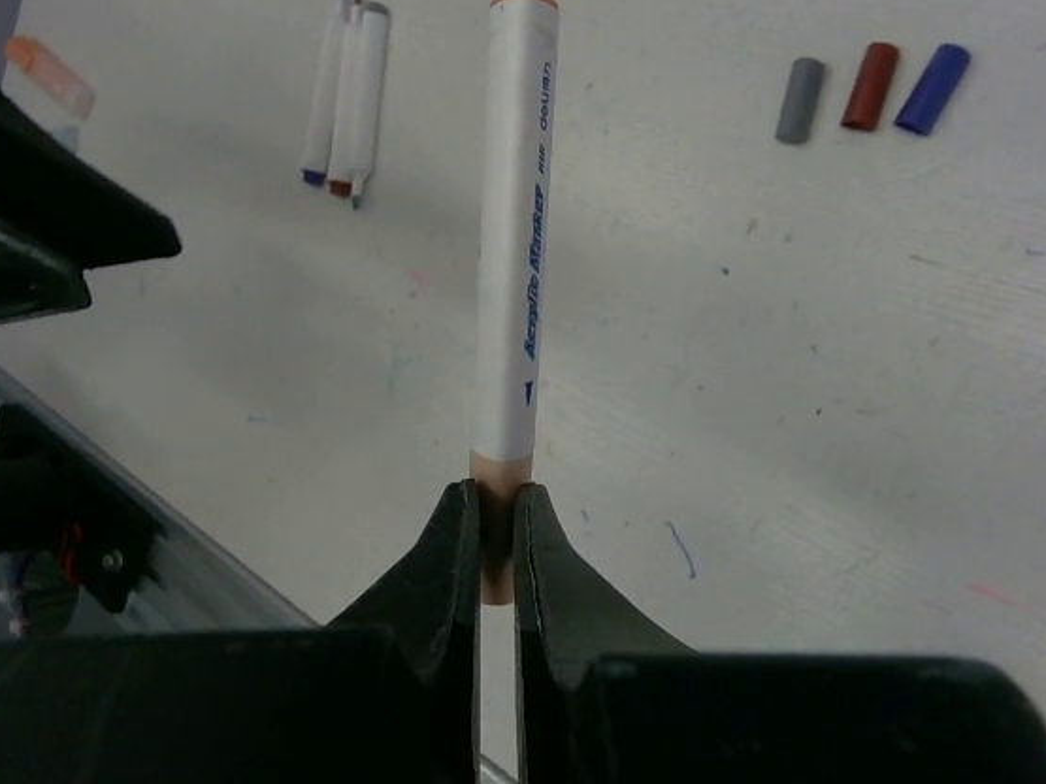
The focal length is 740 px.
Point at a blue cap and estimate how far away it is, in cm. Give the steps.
Location: (928, 100)
Edge pixels: (911, 131), (957, 45)
Span in pixels = sqrt((957 - 911)^2 + (131 - 45)^2) = 98 px
True span: about 3.3 cm
Depth = focal length * true span / span in pixels = 740 * 3.3 / 98 = 24.9 cm
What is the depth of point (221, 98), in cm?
46.7
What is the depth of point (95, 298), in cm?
52.8
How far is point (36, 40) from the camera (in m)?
0.585
